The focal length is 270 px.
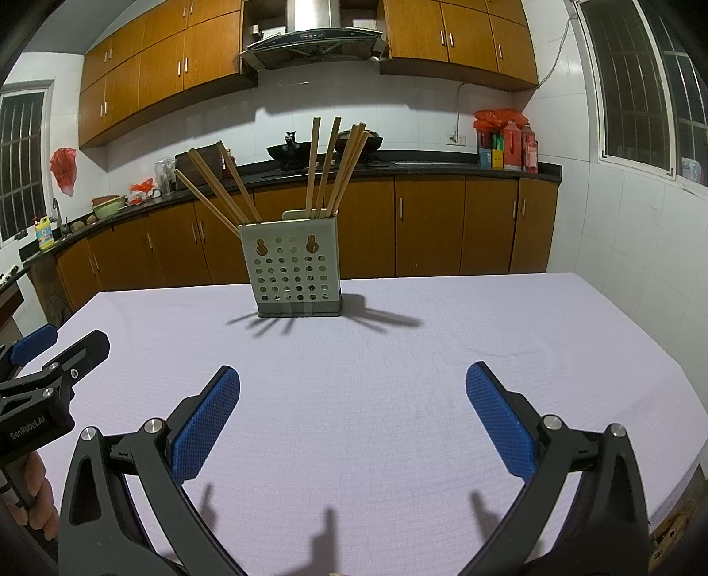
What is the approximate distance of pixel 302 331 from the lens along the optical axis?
0.377 meters

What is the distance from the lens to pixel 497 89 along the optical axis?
1566mm

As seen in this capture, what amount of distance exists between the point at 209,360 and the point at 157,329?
161 mm

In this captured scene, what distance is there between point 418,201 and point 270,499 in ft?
4.917

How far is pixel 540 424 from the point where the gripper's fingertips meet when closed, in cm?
8.8

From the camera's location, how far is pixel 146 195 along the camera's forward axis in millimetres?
1679

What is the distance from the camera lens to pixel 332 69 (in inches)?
59.49

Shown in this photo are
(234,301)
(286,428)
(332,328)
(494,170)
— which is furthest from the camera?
(494,170)

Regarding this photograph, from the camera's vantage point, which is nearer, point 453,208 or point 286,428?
point 286,428

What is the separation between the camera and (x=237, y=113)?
160.6 centimetres

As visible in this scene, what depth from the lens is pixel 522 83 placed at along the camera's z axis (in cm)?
129.1

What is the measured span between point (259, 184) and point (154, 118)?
141.0 centimetres

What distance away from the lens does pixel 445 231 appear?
5.022ft

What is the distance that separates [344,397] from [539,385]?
22.4 centimetres

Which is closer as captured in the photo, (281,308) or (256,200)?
(281,308)

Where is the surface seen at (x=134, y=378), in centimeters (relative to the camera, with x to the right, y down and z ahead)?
(-31.0, 12.7, 27.6)

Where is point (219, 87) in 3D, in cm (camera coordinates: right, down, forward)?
(-92.7, -138.3, 132.7)

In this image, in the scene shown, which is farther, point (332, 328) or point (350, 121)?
point (350, 121)

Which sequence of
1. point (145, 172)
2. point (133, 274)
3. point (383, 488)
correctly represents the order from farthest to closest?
point (145, 172) → point (133, 274) → point (383, 488)

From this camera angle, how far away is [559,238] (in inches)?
58.94

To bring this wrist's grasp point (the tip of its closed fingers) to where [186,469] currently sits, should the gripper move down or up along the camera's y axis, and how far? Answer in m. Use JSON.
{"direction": "down", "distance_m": 0.018}

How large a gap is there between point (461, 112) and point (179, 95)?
2078 millimetres

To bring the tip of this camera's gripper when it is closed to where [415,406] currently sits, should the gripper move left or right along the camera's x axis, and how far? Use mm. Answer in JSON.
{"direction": "right", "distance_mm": 60}

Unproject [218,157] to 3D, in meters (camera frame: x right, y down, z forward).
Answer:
(-1.023, -0.984, 1.709)

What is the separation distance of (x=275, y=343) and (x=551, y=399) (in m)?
0.352

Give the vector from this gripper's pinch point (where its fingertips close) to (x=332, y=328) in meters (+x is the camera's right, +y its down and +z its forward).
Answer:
(-0.032, 0.020, 0.251)

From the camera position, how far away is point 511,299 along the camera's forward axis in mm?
417
